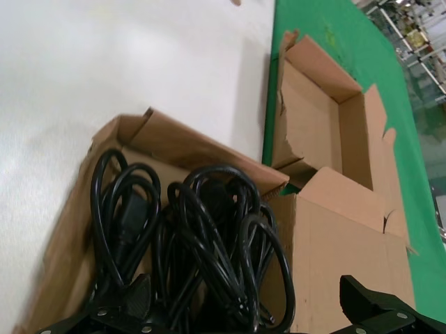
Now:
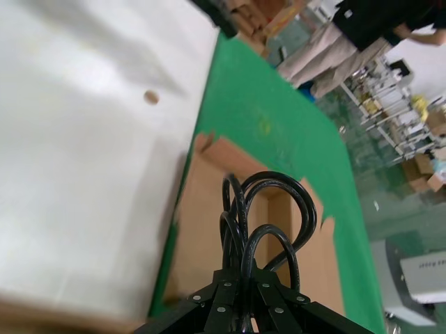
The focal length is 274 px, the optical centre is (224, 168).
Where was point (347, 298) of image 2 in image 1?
[406, 200]
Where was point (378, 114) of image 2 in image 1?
[423, 48]
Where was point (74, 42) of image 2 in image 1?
out of view
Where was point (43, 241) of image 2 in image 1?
[180, 110]
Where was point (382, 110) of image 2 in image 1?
[428, 44]
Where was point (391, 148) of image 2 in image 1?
[434, 87]
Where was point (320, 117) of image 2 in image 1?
[378, 36]
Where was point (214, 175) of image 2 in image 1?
[294, 76]
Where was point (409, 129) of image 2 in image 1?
out of view
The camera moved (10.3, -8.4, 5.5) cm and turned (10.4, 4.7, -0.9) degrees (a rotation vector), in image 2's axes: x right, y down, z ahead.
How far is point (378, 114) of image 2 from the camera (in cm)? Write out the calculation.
Same point in image 1: (423, 48)
Lens distortion: small
Corrected for the turn = (423, 48) rotated by (-10.4, -4.7, 0.9) degrees = (382, 111)
Disparity in x = 382 - 378 = 4 px, too small to triangulate
Depth by eye ≈ 434.6 cm
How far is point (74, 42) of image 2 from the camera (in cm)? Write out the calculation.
Same point in image 1: out of view, so can't triangulate
Depth by eye ≈ 40.3 cm
